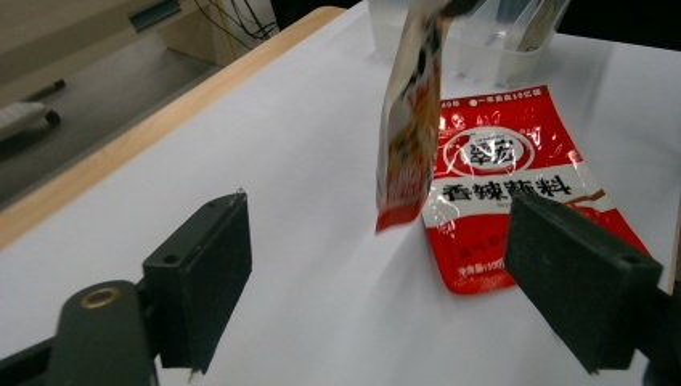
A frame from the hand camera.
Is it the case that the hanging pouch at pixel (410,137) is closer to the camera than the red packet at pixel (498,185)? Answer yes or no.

yes

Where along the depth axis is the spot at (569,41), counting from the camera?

roughly 47.3 cm

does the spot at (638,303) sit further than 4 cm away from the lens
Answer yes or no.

yes

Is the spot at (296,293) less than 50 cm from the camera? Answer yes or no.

yes

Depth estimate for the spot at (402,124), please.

roughly 17.2 cm

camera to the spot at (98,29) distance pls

roughly 120.1 cm

